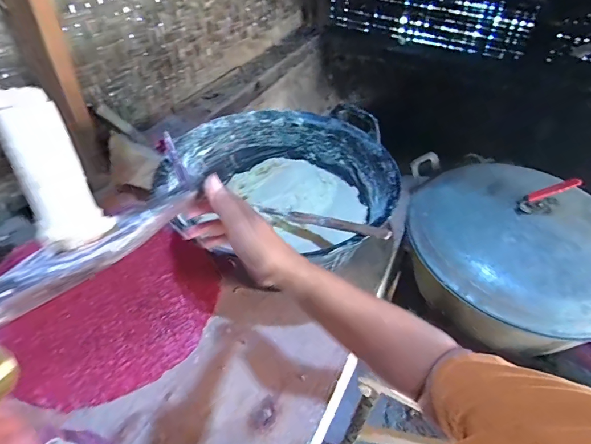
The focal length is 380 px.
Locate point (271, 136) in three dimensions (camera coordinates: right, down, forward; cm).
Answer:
(-5.1, -19.0, 85.3)

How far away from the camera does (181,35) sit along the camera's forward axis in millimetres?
1199

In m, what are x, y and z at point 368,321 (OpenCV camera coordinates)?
(0.080, 0.107, 0.406)

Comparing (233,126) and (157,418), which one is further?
(233,126)

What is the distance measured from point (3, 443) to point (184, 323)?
1.477 ft

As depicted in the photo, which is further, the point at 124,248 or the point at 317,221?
the point at 317,221

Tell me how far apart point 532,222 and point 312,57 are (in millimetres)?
1491

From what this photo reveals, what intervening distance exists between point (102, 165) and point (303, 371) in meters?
0.710

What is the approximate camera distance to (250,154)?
0.853 metres

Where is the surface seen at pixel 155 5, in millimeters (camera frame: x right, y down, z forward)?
(-376, -585, 1055)

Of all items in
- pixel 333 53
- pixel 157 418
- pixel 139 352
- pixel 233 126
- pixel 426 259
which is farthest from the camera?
pixel 333 53

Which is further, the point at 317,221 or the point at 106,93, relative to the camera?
the point at 106,93

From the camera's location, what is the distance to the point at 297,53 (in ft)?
5.930

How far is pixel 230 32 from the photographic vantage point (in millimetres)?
1425

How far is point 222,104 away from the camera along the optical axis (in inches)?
56.52

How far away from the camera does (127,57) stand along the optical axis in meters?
1.061

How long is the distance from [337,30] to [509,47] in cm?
81.0

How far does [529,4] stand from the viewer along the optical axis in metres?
1.471

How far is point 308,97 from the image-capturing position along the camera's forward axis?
1.965 m

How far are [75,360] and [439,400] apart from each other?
0.541m

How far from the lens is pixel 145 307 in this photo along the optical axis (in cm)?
68.0

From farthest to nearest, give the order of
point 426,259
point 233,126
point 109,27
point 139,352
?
point 109,27 > point 233,126 > point 426,259 > point 139,352

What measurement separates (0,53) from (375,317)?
2.936 feet
